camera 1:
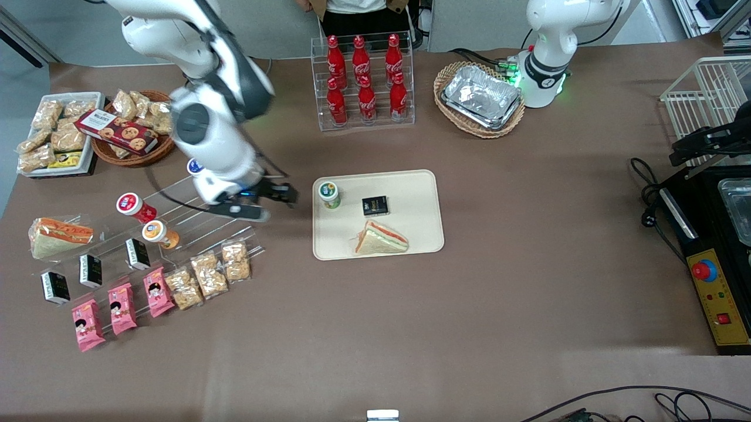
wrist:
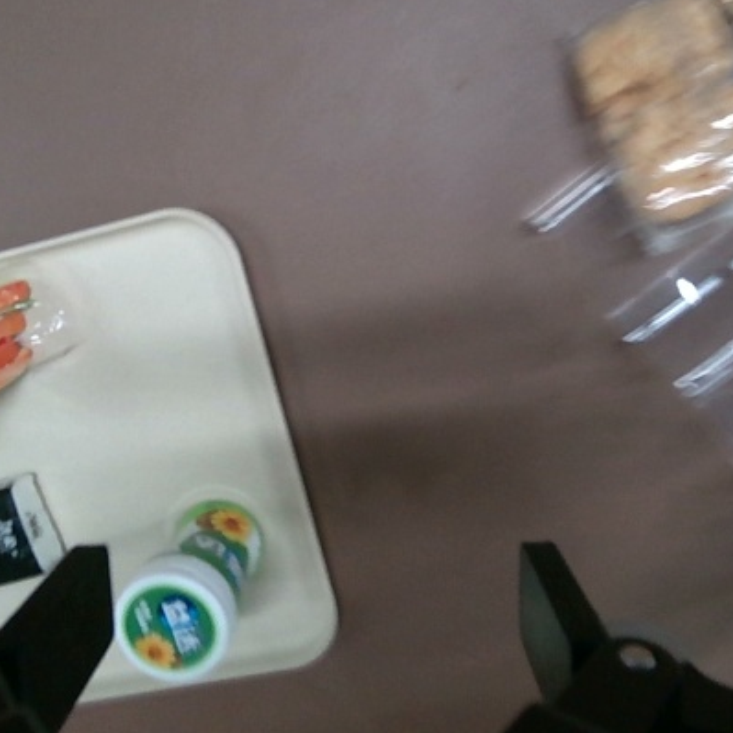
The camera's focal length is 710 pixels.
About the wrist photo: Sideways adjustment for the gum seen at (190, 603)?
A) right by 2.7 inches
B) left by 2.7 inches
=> B
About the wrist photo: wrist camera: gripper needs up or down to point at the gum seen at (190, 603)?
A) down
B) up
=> A
